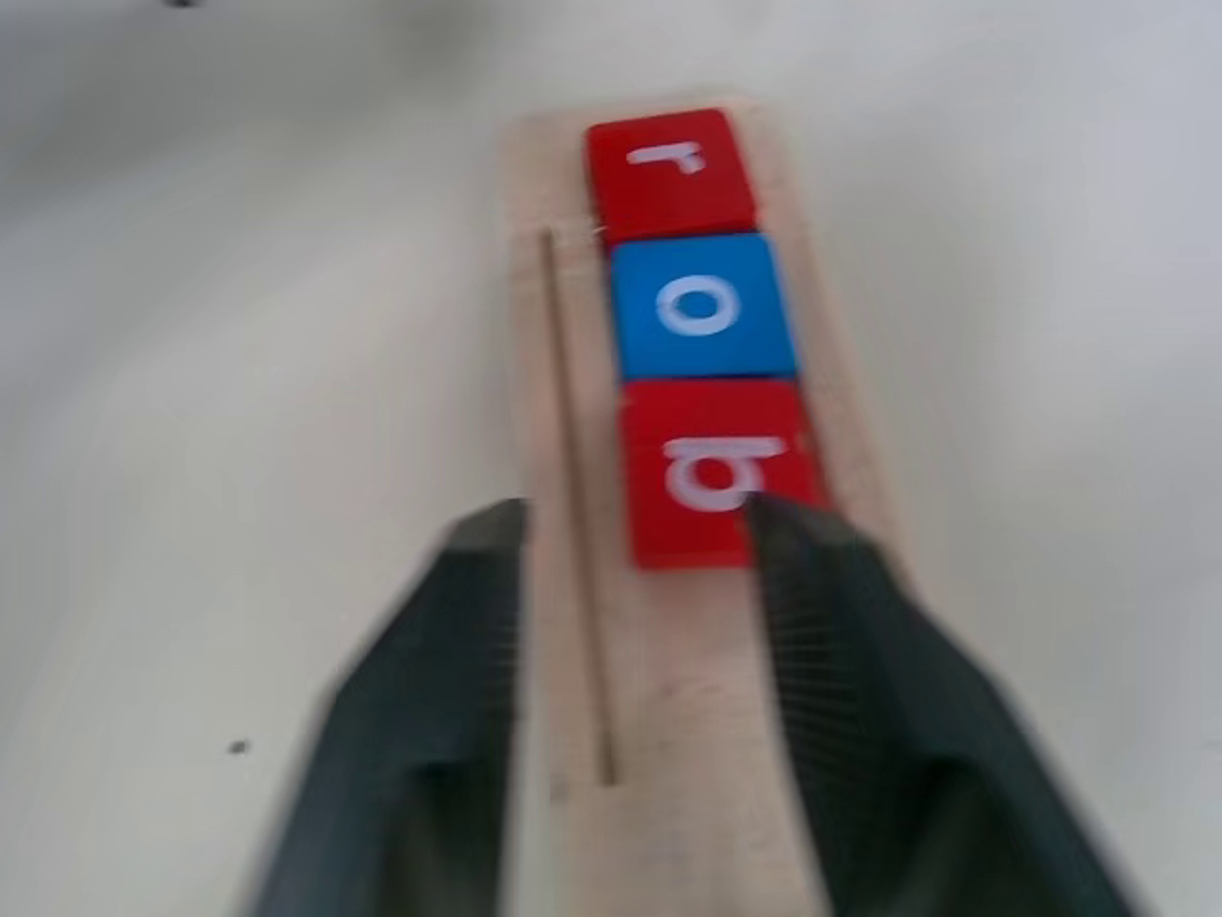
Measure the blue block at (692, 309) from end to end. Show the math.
Real span ≈ 3.0 cm
Edges: (615, 314), (781, 304)
Span in the image = √((781 − 615)² + (314 − 304)²) = 166 px
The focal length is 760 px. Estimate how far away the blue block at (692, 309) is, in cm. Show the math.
Depth = focal length × real span / span in the image = 760 × 3.0 / 166 = 13.7 cm
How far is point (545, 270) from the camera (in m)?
0.153
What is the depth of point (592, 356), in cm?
14.3
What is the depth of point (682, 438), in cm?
12.4
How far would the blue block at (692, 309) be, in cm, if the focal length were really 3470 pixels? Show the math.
Depth = focal length × real span / span in the image = 3470 × 3.0 / 166 = 62.7 cm
